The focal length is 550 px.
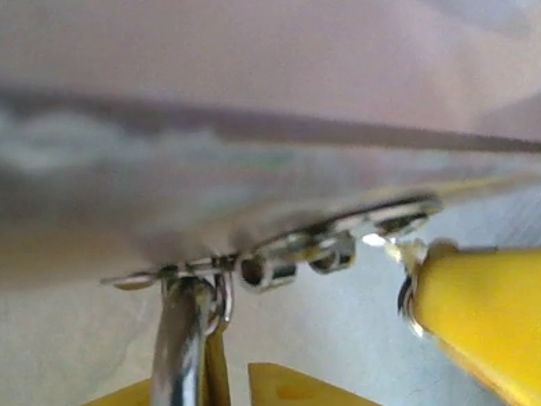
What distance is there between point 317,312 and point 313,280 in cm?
1.1

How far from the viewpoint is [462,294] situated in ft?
0.404

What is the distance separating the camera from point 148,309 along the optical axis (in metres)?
0.140

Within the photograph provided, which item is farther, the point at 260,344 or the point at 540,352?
the point at 260,344

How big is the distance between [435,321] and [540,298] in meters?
0.022

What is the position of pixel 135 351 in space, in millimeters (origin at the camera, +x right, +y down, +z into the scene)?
(-34, 37, 135)

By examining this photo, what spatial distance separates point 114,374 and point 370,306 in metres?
0.124

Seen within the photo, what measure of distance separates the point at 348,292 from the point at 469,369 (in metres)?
0.091

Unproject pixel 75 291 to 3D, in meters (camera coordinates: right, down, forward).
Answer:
(-0.046, 0.021, 0.125)

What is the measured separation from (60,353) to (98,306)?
0.047ft

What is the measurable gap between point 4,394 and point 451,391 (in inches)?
8.65

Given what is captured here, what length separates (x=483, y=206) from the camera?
0.350 m

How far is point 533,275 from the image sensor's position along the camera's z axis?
11.6cm

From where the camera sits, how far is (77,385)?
0.121 m

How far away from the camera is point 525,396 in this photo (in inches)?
4.47

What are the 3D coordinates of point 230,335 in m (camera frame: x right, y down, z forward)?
(-0.012, 0.039, 0.162)

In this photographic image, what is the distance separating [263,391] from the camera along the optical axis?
0.263ft

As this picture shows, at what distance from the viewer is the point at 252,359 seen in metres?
0.168

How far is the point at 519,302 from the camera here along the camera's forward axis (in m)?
0.116
